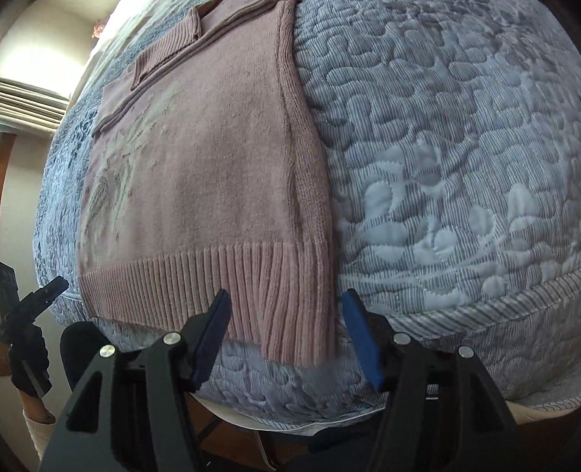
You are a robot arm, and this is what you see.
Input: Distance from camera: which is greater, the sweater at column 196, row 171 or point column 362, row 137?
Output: The sweater at column 196, row 171
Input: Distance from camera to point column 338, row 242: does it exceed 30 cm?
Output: No
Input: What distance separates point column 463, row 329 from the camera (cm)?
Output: 9.6 cm
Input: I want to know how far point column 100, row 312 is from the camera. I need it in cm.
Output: 26.7 cm
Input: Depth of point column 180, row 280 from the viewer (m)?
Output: 0.190 m
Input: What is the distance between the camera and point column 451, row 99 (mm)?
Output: 113 mm
